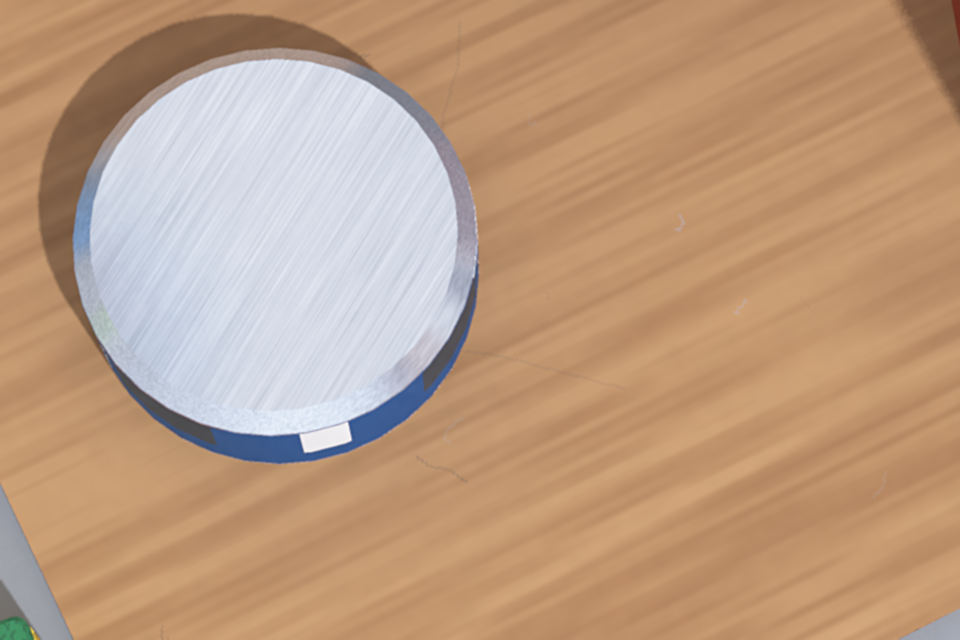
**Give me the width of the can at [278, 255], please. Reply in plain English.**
Looks like 8.4 cm.

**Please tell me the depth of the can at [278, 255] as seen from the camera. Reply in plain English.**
That's 68.2 cm.

